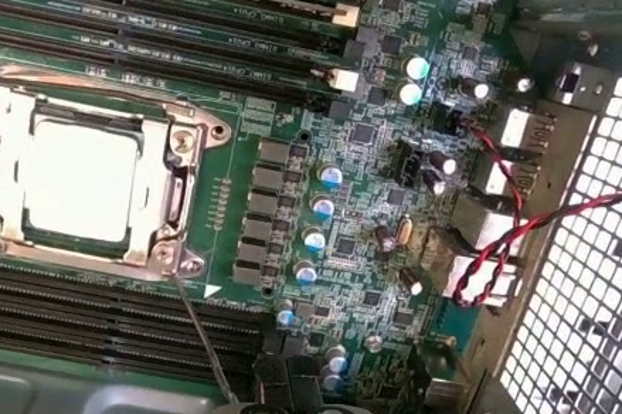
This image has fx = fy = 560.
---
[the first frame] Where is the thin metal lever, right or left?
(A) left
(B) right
(A)
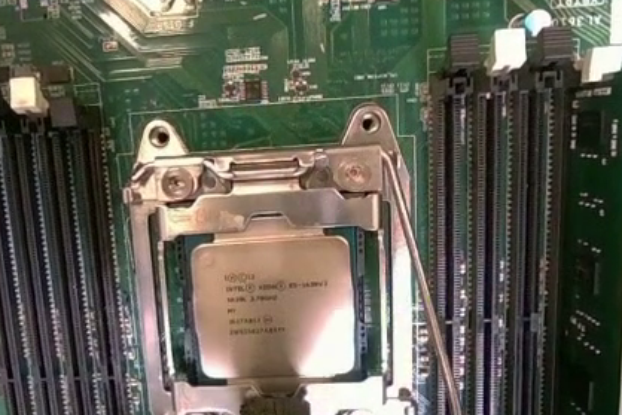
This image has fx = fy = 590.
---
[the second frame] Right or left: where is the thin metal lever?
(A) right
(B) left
(A)
